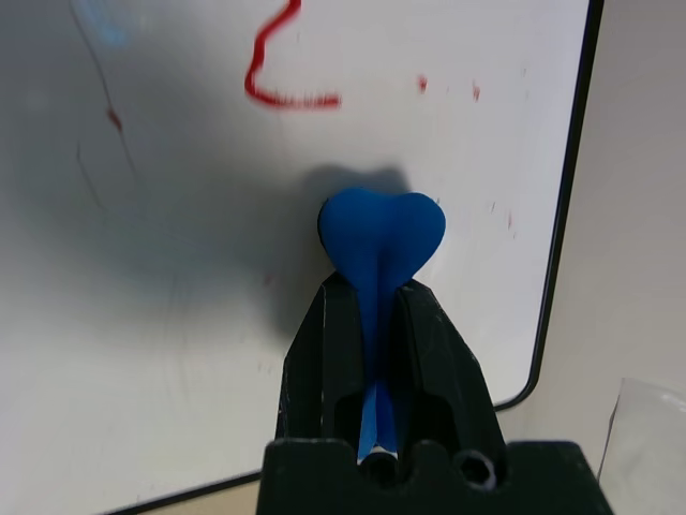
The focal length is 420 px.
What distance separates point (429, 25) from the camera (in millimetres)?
102

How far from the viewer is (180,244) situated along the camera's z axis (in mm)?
108

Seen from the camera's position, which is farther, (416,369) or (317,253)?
(317,253)

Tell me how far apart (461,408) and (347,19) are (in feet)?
0.29

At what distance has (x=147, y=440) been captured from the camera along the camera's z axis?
127 millimetres

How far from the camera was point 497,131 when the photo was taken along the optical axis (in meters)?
0.12

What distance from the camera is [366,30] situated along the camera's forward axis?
3.91 inches

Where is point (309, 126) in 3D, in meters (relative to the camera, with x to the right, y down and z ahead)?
(-0.007, -0.033, 0.105)

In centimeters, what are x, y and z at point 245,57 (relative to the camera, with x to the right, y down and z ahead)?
(-2.1, -4.5, 9.5)

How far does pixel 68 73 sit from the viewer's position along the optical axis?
0.289 feet

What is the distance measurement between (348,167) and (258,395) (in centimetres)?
7.5

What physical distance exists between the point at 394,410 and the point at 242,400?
0.05 m

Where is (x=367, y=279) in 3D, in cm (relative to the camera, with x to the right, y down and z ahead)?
(0.8, 0.6, 11.1)

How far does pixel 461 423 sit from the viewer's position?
2.95 inches

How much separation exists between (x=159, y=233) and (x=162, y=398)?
0.05 m

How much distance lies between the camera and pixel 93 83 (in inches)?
3.53

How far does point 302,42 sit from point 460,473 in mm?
93

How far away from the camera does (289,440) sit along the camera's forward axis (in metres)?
0.06

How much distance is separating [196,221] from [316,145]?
0.118 ft
